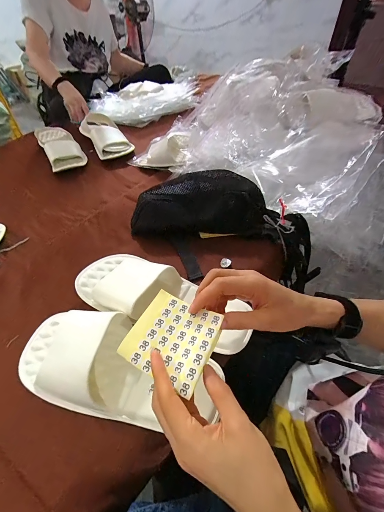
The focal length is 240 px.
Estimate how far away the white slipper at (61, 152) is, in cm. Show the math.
Opposite edges: (50, 126), (72, 169)
Physical size across the view: about 14.6 cm
Size in the image = sqrt((72 - 50)^2 + (169 - 126)^2) = 48 px
Distance = focal length * physical size / size in the image = 240 * 14.6 / 48 = 73.0 cm
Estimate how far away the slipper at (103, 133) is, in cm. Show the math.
Opposite edges: (89, 112), (125, 155)
Physical size across the view: about 18.2 cm
Size in the image = sqrt((125 - 89)^2 + (155 - 112)^2) = 56 px
Distance = focal length * physical size / size in the image = 240 * 18.2 / 56 = 78.0 cm
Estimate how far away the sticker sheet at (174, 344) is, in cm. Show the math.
Opposite edges: (222, 315), (176, 392)
Physical size across the view: about 9.4 cm
Size in the image = sqrt((222 - 176)^2 + (392 - 315)^2) = 90 px
Distance = focal length * physical size / size in the image = 240 * 9.4 / 90 = 25.1 cm
